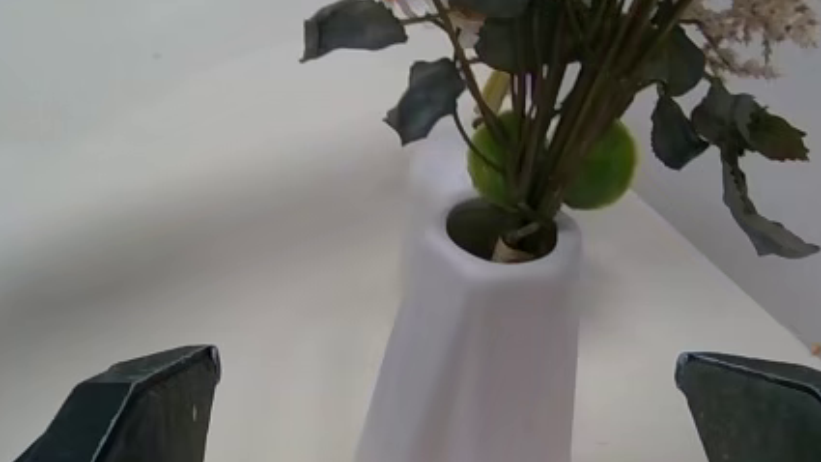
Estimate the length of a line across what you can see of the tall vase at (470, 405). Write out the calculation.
True size: about 6.3 cm
Endpoints: (375, 392), (572, 420)
Apparent size = sqrt((572 - 375)^2 + (420 - 392)^2) = 199 px
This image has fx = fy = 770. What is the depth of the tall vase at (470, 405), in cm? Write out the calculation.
Depth = focal length * true size / apparent size = 770 * 6.3 / 199 = 24.4 cm
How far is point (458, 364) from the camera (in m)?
0.210
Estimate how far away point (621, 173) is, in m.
0.194
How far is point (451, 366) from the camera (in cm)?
21.1
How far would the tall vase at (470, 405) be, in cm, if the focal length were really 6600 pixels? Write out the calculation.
Depth = focal length * true size / apparent size = 6600 * 6.3 / 199 = 208.9 cm
